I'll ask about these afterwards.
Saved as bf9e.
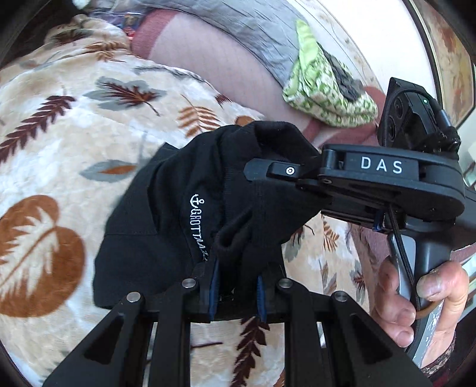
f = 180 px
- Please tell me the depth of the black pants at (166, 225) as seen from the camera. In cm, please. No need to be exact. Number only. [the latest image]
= 16
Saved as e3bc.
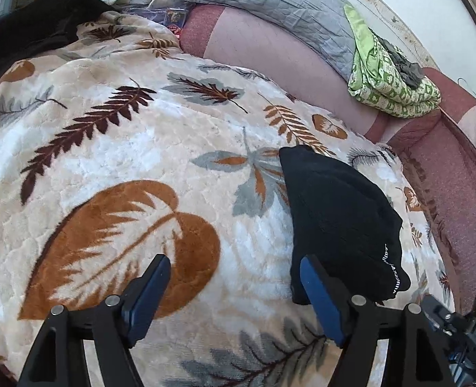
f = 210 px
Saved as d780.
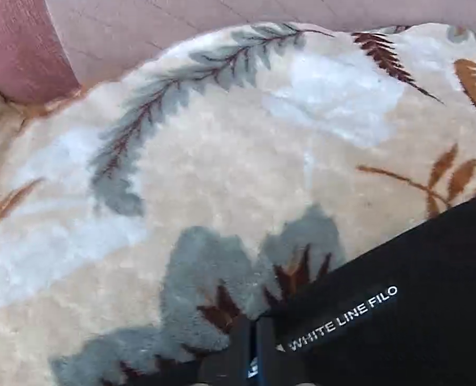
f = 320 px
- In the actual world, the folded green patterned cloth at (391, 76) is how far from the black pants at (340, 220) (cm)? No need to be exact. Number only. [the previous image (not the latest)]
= 57
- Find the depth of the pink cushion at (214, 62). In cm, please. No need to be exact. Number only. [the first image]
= 43
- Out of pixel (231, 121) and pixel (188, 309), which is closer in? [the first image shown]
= pixel (188, 309)
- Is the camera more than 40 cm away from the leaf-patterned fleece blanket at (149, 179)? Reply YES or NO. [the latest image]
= NO
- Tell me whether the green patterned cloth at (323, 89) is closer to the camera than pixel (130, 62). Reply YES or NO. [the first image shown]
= NO
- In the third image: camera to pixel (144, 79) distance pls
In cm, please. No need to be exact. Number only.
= 23
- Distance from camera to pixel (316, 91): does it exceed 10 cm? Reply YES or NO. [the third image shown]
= YES
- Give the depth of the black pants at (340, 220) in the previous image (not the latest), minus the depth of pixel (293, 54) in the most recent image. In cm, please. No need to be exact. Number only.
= -5
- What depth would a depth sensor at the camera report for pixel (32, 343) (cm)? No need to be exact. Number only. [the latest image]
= 12
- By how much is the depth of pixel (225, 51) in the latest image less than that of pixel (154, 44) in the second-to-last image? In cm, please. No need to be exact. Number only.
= 14
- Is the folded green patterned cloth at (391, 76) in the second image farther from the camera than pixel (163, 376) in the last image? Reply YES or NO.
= YES
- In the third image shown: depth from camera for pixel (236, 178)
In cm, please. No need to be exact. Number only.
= 17
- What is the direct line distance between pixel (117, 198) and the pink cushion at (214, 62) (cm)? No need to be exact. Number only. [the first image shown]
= 49
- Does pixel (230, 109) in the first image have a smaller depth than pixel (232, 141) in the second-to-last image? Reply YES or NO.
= NO
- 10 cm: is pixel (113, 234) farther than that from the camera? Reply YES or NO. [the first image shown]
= YES
